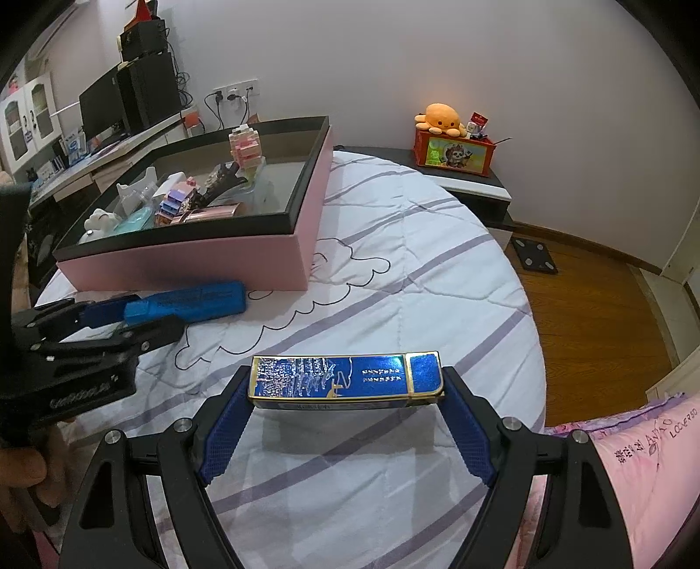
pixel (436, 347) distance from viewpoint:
14.5 cm.
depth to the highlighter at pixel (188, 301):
15.6 cm.
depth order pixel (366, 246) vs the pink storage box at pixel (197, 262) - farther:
Pixel (366, 246).
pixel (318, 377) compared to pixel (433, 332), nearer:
Pixel (318, 377).
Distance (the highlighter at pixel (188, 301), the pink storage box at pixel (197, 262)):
2.6 cm.
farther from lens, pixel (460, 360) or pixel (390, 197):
Pixel (390, 197).
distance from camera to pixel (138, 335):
11.2 cm.
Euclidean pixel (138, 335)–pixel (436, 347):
16.5 cm.
